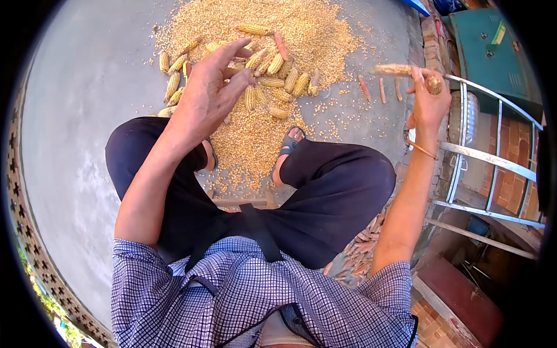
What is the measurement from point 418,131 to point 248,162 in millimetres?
619

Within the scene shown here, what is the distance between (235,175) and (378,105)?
2.543 feet

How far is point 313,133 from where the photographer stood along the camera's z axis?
2.439ft

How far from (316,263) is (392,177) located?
259 millimetres

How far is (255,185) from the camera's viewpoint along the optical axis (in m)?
0.759

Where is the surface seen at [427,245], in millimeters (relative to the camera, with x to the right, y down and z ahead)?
(1311, 645, 1067)

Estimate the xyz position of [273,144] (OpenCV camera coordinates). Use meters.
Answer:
(-0.023, -0.114, 0.721)

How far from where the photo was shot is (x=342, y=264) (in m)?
1.031

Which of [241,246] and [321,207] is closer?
[241,246]

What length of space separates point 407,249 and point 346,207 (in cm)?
15.9

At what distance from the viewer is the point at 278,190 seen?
2.532 ft

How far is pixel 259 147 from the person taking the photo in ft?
2.338

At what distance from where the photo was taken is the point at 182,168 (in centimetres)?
32.2

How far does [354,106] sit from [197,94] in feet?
2.515

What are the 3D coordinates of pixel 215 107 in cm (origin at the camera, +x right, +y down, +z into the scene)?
(-6.4, -6.5, 16.3)

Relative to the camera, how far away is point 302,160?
52.9 centimetres

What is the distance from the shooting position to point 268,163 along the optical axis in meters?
0.745

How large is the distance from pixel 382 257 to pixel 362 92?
73.7 cm

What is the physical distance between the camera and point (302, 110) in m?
0.707
